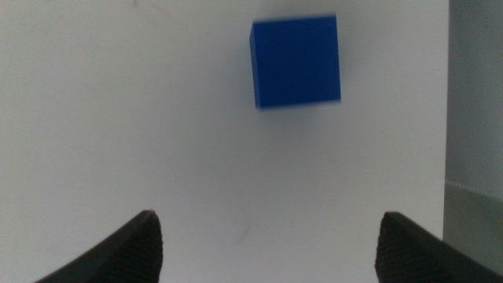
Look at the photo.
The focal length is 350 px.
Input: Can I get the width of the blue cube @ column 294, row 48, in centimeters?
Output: 5.2
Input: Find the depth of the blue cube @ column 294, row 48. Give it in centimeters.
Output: 21.3
